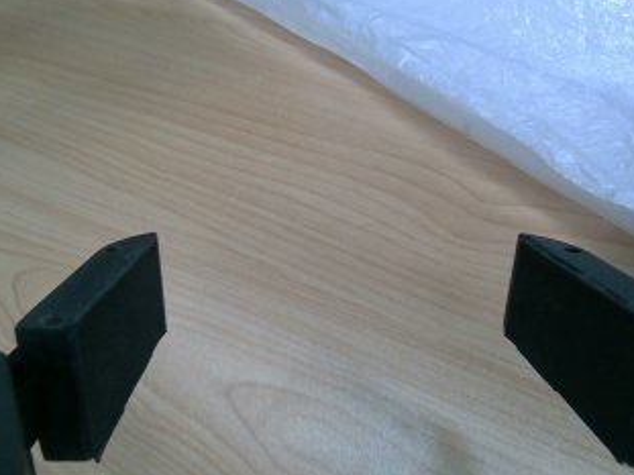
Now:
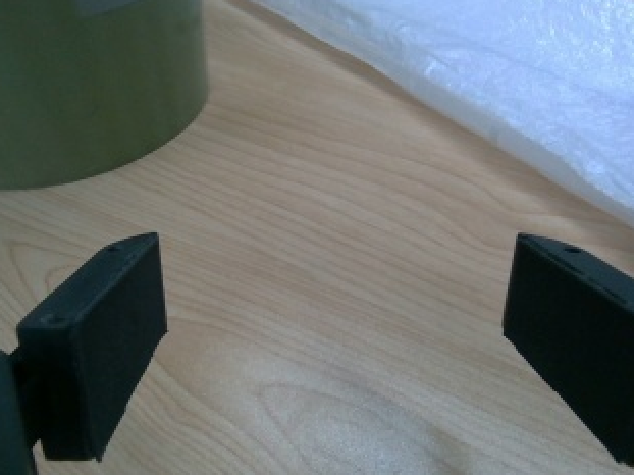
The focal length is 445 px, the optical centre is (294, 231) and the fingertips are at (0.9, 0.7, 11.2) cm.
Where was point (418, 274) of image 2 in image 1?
[390, 268]
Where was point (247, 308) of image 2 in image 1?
[216, 307]
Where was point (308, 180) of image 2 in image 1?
[281, 176]
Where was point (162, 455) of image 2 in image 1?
[127, 458]
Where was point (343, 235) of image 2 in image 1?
[315, 231]
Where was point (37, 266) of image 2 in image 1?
[5, 269]
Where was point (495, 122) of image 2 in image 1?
[467, 113]
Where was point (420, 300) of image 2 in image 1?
[391, 295]
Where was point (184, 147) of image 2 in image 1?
[156, 146]
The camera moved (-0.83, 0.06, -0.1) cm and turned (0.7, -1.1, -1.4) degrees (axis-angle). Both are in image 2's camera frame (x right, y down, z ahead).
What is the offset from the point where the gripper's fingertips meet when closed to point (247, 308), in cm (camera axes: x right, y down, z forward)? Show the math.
Match in image 1: (216, 307)
Lens distortion: small
With the camera's turn undone = (216, 307) rotated by (-0.7, 1.1, 1.4) degrees = (223, 311)
Disparity in x = 223 - 247 = -24 px
Pixels from centre = 223 - 294 = -71 px
Depth = (focal length * move right - pixels from centre * move ahead) / disparity = (445 * (-0.83) - (-71) * (-0.1)) / (-24) = (-369.35 - 7.1) / (-24) = -376.45 / (-24) = 15.7 cm
Right of the camera = (x - centre x) * depth / focal length = (247 - 294) * 15.7 / 445 = -1.7 cm
Down from the camera = (y - centre y) * depth / focal length = (308 - 231) * 15.7 / 445 = 2.7 cm
Offset = (right, down, depth) - fingertips = (-1.7, 2.7, 15.7) - (0.9, 0.7, 11.2) = (-2.6, 2.0, 4.5) cm
Between the fingers? no
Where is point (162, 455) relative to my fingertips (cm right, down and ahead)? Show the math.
Match in image 1: (127, 458)
Lens distortion: small
With the camera's turn undone = (127, 458) rotated by (-0.7, 1.1, 1.4) degrees = (130, 459)
Disparity in x = 130 - 162 = -32 px
Pixels from centre = 130 - 294 = -164 px
Depth = (focal length * move right - pixels from centre * move ahead) / disparity = (445 * (-0.83) - (-164) * (-0.1)) / (-32) = (-369.35 - 16.4) / (-32) = -385.75 / (-32) = 12.1 cm
Right of the camera = (x - centre x) * depth / focal length = (162 - 294) * 12.1 / 445 = -3.6 cm
Down from the camera = (y - centre y) * depth / focal length = (455 - 231) * 12.1 / 445 = 6.1 cm
Offset = (right, down, depth) - fingertips = (-3.6, 6.1, 12.1) - (0.9, 0.7, 11.2) = (-4.5, 5.4, 0.9) cm
Between the fingers? no
